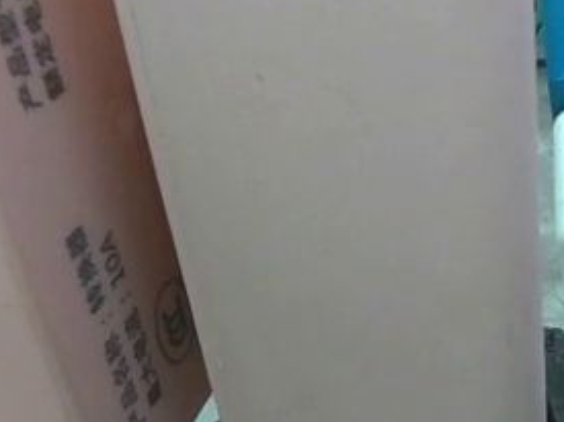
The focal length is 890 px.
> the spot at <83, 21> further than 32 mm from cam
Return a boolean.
True
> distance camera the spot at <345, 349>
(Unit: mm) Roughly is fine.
Around 75 mm
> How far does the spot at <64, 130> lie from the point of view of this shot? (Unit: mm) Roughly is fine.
Around 69 mm
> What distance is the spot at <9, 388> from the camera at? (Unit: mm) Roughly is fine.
Around 73 mm
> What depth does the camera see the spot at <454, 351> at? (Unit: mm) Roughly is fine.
Around 74 mm
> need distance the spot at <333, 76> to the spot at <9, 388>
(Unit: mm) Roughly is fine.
Around 34 mm
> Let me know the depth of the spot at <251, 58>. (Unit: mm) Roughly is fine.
Around 65 mm
